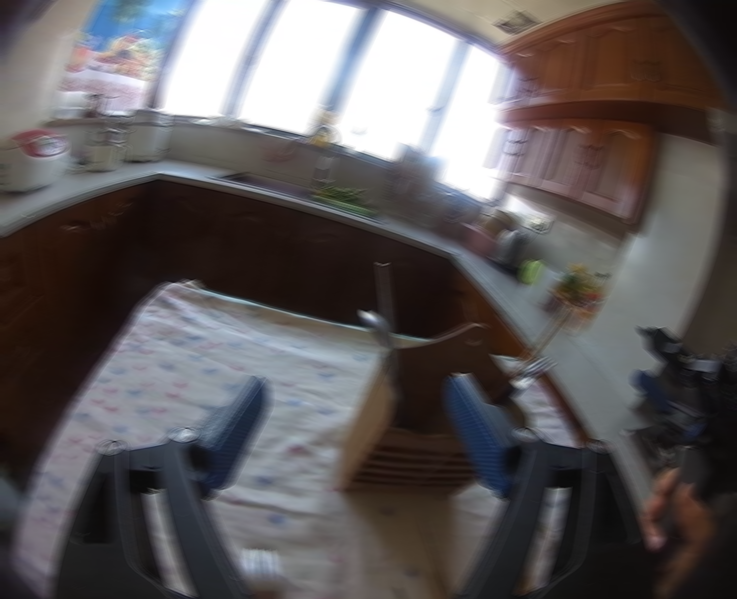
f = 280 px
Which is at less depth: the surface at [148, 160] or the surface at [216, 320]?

the surface at [216, 320]

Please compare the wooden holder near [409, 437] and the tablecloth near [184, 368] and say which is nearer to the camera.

the wooden holder

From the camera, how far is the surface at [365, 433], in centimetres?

22.1 cm

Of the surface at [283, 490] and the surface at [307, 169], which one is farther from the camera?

the surface at [307, 169]

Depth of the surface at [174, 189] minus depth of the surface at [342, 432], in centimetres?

69.5 cm

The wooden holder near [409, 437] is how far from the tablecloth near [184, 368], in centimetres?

27.1 cm

